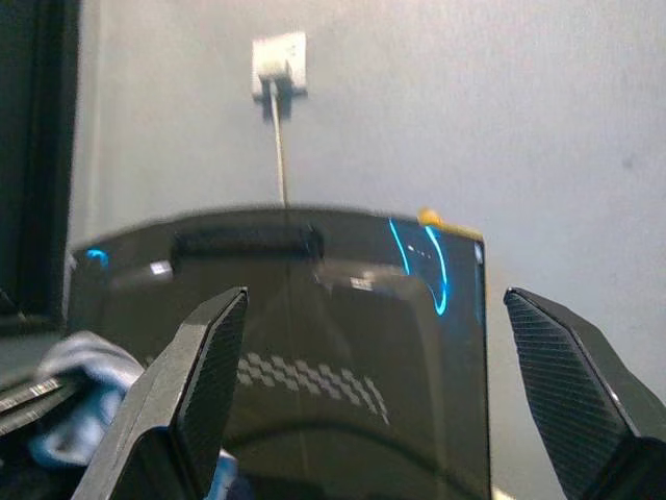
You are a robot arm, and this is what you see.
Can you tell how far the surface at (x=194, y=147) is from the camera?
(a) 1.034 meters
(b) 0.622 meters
(b)
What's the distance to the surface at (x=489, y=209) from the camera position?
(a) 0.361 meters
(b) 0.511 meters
(b)
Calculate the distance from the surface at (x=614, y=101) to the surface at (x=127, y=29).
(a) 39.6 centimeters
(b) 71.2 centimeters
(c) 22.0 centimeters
(b)
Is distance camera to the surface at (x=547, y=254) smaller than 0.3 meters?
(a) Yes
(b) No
(b)
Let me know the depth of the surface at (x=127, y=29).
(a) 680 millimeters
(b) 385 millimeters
(a)
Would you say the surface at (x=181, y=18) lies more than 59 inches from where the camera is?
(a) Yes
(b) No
(b)
